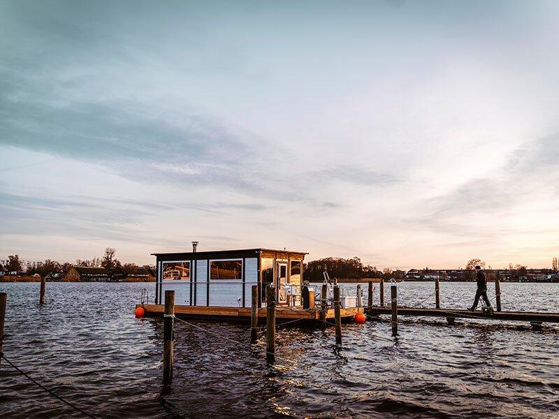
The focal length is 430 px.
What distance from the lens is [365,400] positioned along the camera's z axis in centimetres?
1158

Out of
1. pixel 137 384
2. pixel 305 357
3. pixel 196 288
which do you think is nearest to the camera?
pixel 137 384

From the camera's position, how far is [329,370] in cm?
1496

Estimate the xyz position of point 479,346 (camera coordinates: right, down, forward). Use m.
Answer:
(9.09, 6.23, 19.66)

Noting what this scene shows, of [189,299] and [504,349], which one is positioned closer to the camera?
[504,349]

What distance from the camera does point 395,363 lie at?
16031 mm

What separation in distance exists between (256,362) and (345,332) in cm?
875

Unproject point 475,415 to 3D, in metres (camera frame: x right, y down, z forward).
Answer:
(4.71, 4.95, 10.41)

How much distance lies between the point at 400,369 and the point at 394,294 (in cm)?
674

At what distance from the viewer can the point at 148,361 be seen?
16.6 metres

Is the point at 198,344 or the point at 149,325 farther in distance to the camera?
the point at 149,325

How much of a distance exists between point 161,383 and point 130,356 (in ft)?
16.3

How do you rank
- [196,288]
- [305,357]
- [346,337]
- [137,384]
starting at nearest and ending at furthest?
[137,384] < [305,357] < [346,337] < [196,288]

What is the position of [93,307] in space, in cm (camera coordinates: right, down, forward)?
(-2010, 1059, 4672)

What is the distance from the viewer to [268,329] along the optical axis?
15445 millimetres

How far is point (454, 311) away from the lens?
26.0 metres

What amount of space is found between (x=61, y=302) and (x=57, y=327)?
31830 mm

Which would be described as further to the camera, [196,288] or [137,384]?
[196,288]

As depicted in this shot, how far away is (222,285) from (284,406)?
578 inches

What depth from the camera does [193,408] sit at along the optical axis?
1086 centimetres

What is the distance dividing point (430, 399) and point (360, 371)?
343 cm

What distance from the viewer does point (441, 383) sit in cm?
1321

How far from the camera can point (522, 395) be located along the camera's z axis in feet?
39.3
